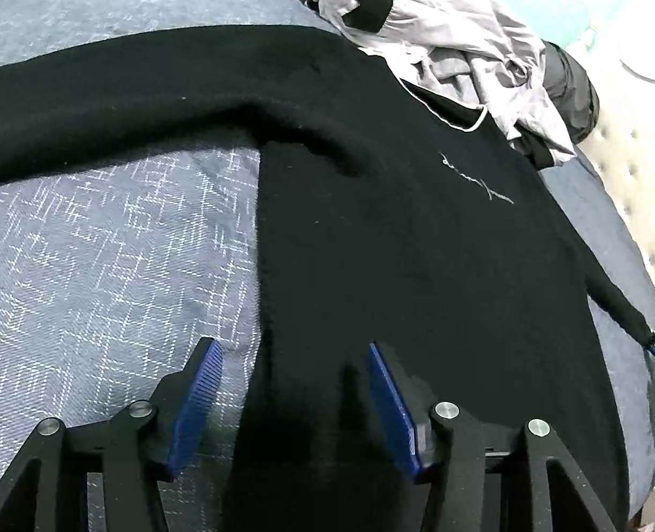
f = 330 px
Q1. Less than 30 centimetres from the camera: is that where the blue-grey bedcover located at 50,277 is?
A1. Yes.

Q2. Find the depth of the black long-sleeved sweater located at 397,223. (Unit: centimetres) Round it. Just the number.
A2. 21

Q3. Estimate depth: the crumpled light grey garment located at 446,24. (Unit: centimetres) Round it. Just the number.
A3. 36

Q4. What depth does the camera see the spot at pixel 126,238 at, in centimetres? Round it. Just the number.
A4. 13

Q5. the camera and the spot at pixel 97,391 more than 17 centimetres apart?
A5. No.

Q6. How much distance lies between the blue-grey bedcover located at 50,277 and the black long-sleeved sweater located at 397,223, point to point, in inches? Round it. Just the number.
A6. 8

